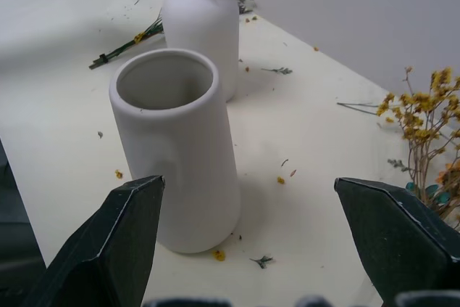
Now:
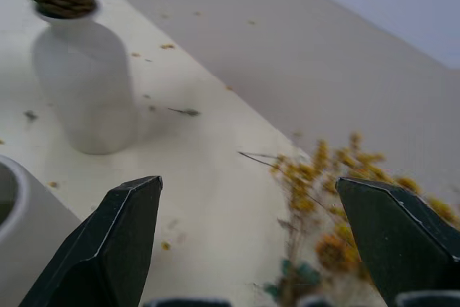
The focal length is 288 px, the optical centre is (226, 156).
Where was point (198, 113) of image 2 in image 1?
[290, 71]
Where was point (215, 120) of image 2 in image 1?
[307, 76]
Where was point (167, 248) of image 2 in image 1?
[282, 182]
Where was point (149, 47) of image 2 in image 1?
hidden
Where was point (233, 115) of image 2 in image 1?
[324, 71]
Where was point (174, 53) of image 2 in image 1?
[259, 24]
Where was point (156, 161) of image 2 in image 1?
[258, 111]
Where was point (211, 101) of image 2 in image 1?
[300, 61]
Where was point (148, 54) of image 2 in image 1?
hidden
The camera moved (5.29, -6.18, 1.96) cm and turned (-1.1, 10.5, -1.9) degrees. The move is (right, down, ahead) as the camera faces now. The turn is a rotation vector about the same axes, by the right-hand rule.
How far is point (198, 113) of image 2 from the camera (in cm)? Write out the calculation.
In image 1: (290, 71)
Lens distortion: small
Without the rotation = (290, 71) rotated by (1.1, -10.5, 1.9) degrees = (239, 68)
Parallax in y = 68 − 113 = -45 px
Pixels from centre = 68 − 156 = -88 px
Depth = (focal length × move down − pixels from centre × move ahead) ÷ parallax = (288 × (-6.18) − (-88) × 1.96) ÷ (-45) = (-1779.84 − (-172.48)) ÷ (-45) = -1607.36 ÷ (-45) = 35.7 cm
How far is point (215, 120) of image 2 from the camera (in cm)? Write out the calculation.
In image 1: (307, 76)
Lens distortion: small
Without the rotation = (307, 76) rotated by (1.1, -10.5, 1.9) degrees = (255, 75)
Parallax in y = 75 − 120 = -45 px
Pixels from centre = 75 − 156 = -81 px
Depth = (focal length × move down − pixels from centre × move ahead) ÷ parallax = (288 × (-6.18) − (-81) × 1.96) ÷ (-45) = (-1779.84 − (-158.76)) ÷ (-45) = -1621.08 ÷ (-45) = 36.0 cm
